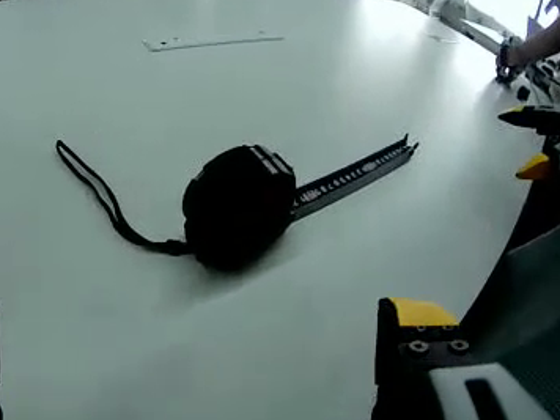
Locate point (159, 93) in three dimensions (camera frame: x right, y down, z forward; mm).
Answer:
(-156, -152, 394)

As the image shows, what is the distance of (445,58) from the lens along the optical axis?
3.037ft

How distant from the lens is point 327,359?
0.231 meters

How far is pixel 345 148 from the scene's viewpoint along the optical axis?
1.340 ft

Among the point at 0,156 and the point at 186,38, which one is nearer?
the point at 0,156

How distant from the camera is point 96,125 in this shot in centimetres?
32.5

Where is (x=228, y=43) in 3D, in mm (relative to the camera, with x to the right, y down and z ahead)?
(-88, -313, 564)

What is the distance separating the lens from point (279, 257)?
0.281 m

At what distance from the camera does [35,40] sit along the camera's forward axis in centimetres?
43.1

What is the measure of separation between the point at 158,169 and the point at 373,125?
1.048 feet

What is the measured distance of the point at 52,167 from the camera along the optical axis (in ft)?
0.880

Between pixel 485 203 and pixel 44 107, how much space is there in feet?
1.988

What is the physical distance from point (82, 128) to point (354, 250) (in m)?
0.315

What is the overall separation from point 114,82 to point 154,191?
21.6cm

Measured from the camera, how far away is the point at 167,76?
0.427 metres

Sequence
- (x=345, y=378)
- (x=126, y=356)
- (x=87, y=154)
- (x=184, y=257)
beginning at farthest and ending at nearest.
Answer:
1. (x=87, y=154)
2. (x=184, y=257)
3. (x=345, y=378)
4. (x=126, y=356)

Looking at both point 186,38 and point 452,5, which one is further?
point 452,5

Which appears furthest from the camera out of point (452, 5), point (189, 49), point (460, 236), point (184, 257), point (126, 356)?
point (452, 5)

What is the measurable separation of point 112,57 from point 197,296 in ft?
1.360

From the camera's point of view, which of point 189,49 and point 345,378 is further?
point 189,49

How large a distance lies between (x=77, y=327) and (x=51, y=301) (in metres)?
0.030

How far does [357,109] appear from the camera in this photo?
494mm

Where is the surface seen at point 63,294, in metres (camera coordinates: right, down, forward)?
(-0.152, 0.070, 0.201)
